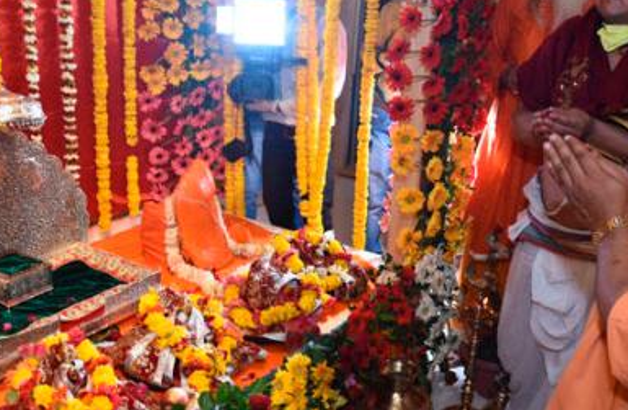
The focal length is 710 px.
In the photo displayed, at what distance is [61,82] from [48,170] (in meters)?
0.65

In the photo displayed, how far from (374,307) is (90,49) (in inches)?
86.1

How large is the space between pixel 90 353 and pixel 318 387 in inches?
34.1

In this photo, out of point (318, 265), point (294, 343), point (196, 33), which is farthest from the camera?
point (196, 33)

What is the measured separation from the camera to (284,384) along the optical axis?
2.69m

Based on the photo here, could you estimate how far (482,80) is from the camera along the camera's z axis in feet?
12.8

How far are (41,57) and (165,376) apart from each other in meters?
1.93

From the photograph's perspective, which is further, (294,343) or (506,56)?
(506,56)

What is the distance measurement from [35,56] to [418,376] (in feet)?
8.08

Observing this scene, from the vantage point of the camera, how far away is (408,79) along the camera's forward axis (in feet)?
11.8

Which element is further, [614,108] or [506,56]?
[506,56]

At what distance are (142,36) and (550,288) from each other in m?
2.75

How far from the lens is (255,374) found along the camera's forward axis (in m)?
3.02

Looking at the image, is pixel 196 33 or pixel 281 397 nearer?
pixel 281 397

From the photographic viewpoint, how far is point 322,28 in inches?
176

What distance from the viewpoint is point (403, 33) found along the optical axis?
357 cm

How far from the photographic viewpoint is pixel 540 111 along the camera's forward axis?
2885 mm

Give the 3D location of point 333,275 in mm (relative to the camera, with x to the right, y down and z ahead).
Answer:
(102, 350, 3582)

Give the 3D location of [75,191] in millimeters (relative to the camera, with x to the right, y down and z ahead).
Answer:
(-1175, -68, 3688)

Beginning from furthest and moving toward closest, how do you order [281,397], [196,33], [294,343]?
[196,33], [294,343], [281,397]

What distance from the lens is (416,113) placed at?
144 inches

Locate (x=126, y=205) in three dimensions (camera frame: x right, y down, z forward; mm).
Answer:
(-1139, -3, 4513)

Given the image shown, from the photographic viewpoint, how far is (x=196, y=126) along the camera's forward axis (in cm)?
463
